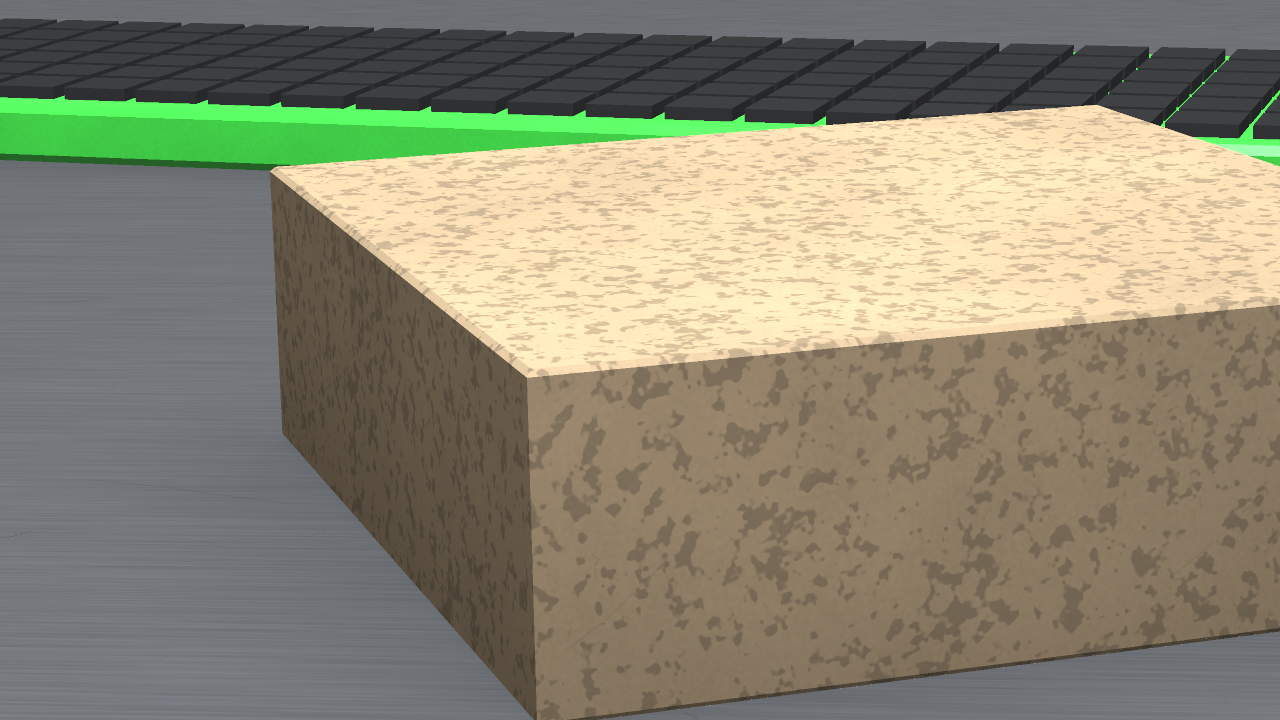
In terms of depth, which comes first from the camera: the spot at pixel [369, 497] or the keyboard seen at [554, 89]? spot at pixel [369, 497]
please estimate depth for the spot at pixel [740, 146]
Use centimeters. Just the number. 54.1
Estimate depth: the spot at pixel [847, 118]. Use centimeters. Just the number. 74.3
Can you tell if the spot at pixel [729, 195] is closer to the camera than the spot at pixel [276, 28]? Yes.
What distance separates the spot at pixel [179, 64] from the camera? Use centimeters. Just the number. 83.5
what depth is the spot at pixel [716, 270] at
Use centimeters. Just the number. 44.7
Say how far the keyboard seen at [554, 89] is from the spot at pixel [740, 146]. Use centimeters. Just the number. 24.7
